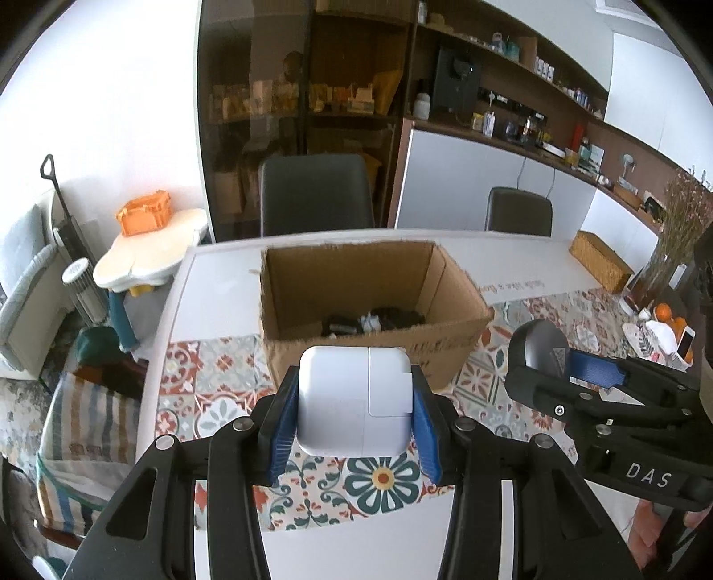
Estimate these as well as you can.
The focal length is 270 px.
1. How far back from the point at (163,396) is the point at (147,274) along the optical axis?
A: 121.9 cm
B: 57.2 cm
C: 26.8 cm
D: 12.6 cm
B
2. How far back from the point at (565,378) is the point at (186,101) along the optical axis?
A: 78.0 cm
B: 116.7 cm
A
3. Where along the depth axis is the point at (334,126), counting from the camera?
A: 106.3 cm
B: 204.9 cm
A
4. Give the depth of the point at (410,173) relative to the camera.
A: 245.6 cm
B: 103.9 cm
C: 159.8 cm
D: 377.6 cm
B
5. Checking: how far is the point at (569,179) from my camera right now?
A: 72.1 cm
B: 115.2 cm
B
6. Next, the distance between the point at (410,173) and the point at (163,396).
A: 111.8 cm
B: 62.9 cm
A
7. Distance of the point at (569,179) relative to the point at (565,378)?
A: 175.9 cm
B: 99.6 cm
A
